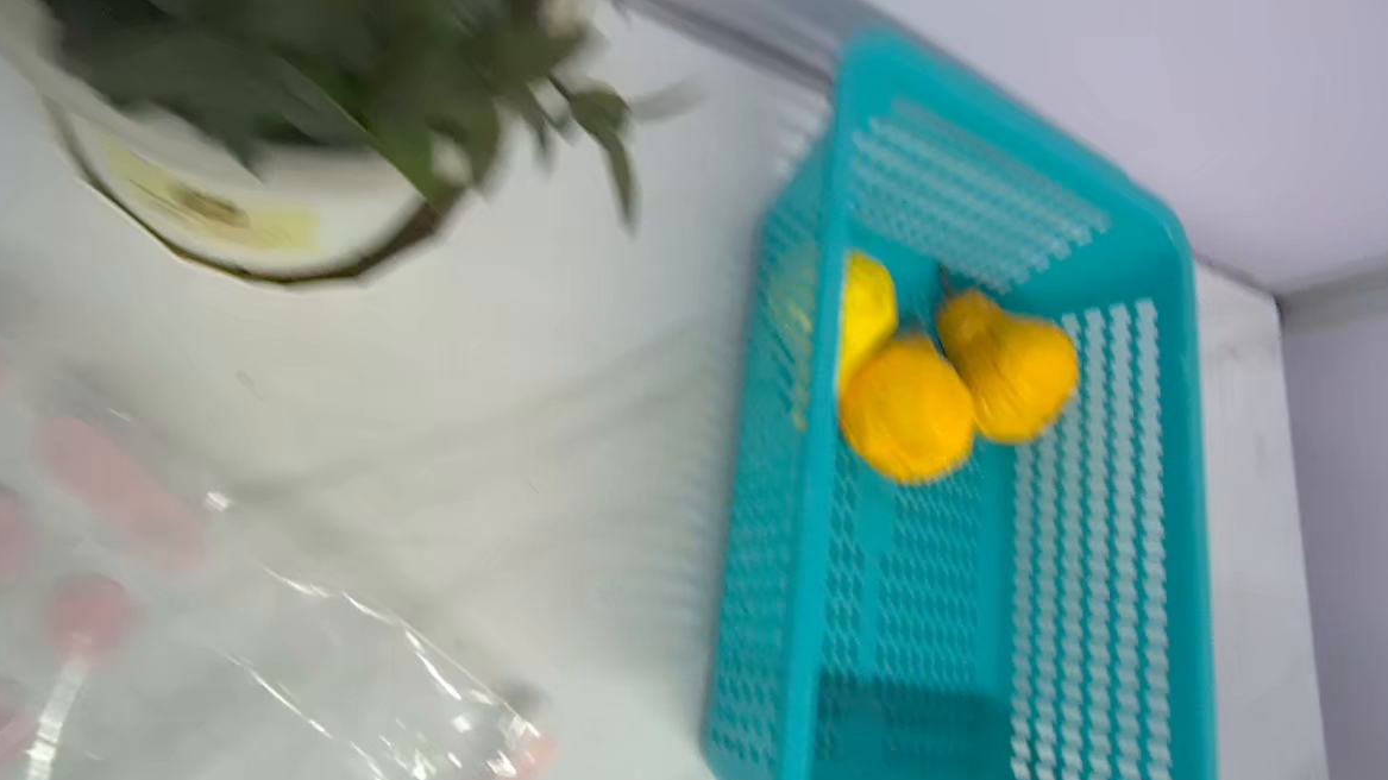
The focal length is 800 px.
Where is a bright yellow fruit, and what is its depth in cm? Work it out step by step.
Pixel: (1015, 356)
Endpoints: (989, 300), (1043, 429)
Span in pixels = √((1043 - 989)² + (429 - 300)²) = 140 px
True span ≈ 7.6 cm
Depth = focal length · true span / span in pixels = 800 · 7.6 / 140 = 43.4 cm
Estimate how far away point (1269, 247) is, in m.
0.682
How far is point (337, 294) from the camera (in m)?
0.331
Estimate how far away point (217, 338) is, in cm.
30.8
